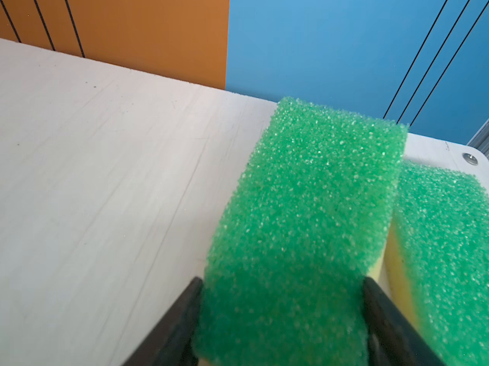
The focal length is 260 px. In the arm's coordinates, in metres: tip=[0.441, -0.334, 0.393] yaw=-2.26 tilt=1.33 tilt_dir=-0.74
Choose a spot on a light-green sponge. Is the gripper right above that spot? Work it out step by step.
Light-green sponge: pixel (300, 234)
Where the gripper would land: (280, 294)
Offset right in the image ≈ 0.003 m
Offset up in the image ≈ 0.013 m
Image right, in the arm's axes = (cos(yaw), sin(yaw)) = (cos(-2.26), sin(-2.26)) = (-0.636, -0.772)
Image up, in the arm's axes = (-sin(yaw), cos(yaw)) = (0.772, -0.636)
Move = offset right × image right + offset up × image up = 0.003 × (-0.636, -0.772) + 0.013 × (0.772, -0.636) = (0.008, -0.011) m
Goal = tip + move = (0.441, -0.334) + (0.008, -0.011) = (0.449, -0.345) m
Length of the move = √(0.008² + (-0.011)²) = 0.014 m
Lined up (within 0.02 m)? 0.014 < 0.02, so yes
